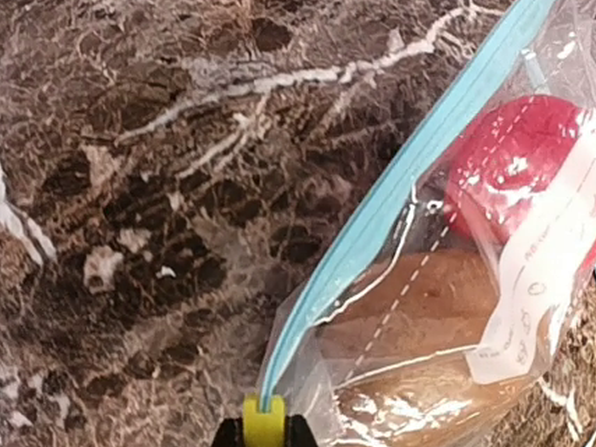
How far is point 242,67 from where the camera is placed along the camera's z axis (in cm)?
17.8

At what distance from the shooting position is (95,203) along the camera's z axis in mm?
155

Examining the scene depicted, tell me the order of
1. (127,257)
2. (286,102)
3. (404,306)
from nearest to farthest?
(404,306), (127,257), (286,102)

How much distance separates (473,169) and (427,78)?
0.093m

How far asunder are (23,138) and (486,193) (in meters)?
0.154

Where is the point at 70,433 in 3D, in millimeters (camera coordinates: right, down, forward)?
(-77, 75, 143)

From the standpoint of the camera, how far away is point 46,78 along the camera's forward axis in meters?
0.153

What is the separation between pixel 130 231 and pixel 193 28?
3.25 inches

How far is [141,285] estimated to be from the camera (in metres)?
0.157

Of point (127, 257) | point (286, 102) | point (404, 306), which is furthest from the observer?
point (286, 102)

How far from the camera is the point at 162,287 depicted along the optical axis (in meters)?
0.160

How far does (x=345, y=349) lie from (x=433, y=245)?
3.8 cm

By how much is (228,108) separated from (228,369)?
0.096 m

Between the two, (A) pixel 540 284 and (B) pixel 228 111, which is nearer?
(A) pixel 540 284

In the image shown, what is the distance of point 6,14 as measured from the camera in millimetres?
149

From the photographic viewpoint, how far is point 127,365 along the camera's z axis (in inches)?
6.01

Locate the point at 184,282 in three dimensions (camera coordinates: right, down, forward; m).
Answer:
(-0.039, 0.021, 0.162)

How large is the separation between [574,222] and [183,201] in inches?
5.14

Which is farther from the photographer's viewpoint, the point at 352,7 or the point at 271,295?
the point at 352,7

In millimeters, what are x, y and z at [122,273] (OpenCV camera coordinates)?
(-60, 18, 156)

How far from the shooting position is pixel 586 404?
22.0cm

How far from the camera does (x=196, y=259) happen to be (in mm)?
164

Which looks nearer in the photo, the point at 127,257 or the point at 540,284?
the point at 540,284
